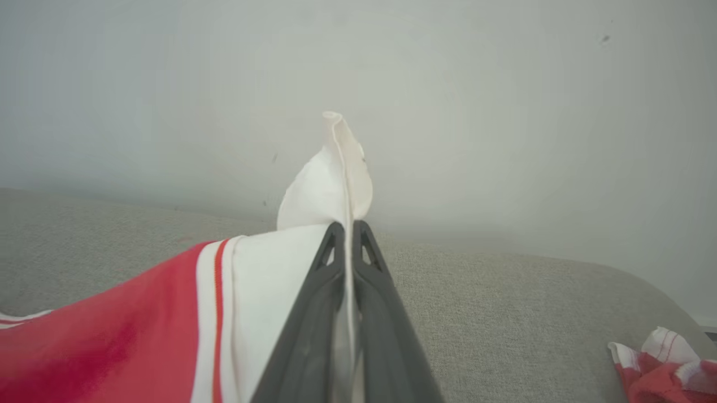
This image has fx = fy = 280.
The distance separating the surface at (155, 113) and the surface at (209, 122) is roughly 8.2 cm.
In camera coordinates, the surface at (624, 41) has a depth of 30.4 cm.
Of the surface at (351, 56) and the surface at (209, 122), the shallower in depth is the surface at (351, 56).
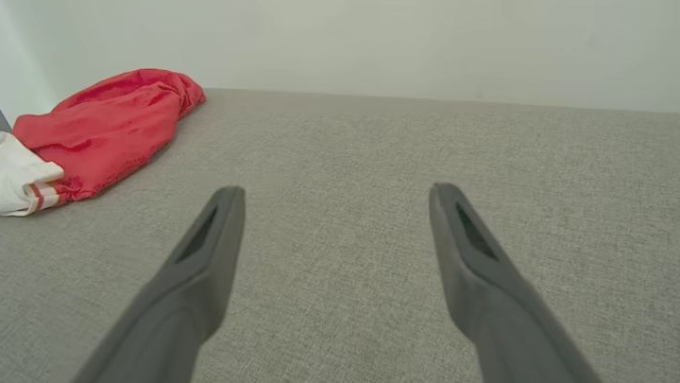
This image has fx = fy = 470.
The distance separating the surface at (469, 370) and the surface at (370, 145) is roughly 20.1 cm.
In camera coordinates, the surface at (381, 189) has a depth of 30.2 cm.
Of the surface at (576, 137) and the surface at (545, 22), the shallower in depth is the surface at (576, 137).
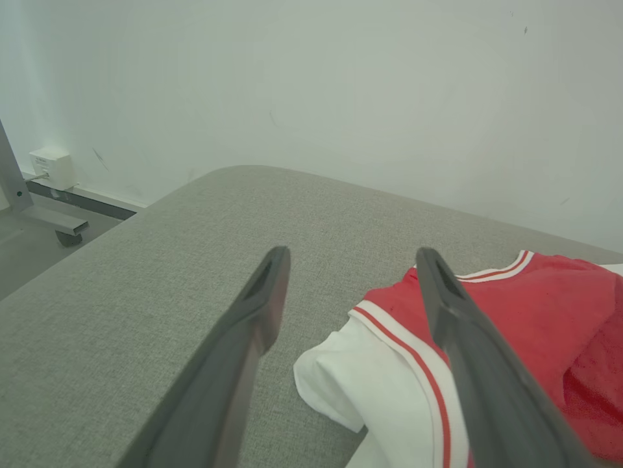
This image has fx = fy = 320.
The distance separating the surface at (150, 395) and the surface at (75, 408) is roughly 4.1 cm.
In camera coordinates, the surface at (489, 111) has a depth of 51.4 cm.
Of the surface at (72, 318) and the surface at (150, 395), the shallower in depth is the surface at (150, 395).
